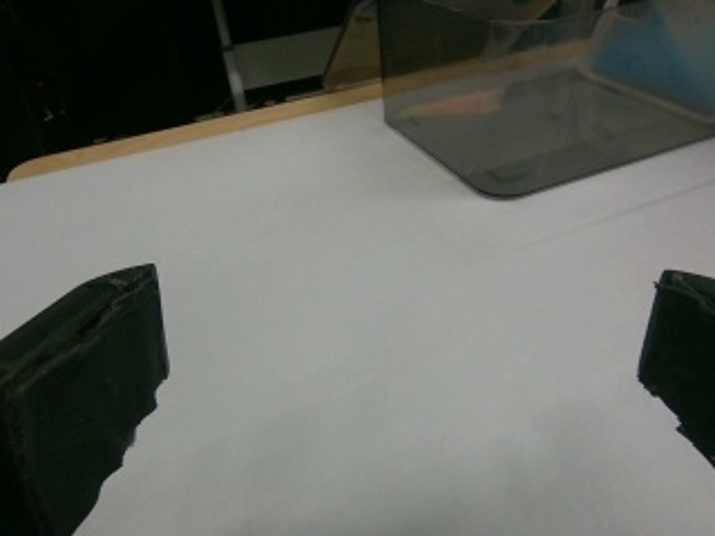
I want to know how far pixel x=617, y=128 is from the box at x=579, y=92.
About 4.6 cm.
Estimate the distance between the camera and the box at x=579, y=92.
About 26.4 cm.
Estimate the distance between the camera and pixel x=510, y=378.
About 19.3 cm.
How far from the camera would you say pixel x=633, y=445 is?
About 16.7 cm.
What distance is pixel x=10, y=262 from the camera at?
About 28.5 cm.
Report the depth value at pixel x=170, y=316.
About 23.8 cm.
distance from camera to pixel x=416, y=240?
About 26.9 cm.
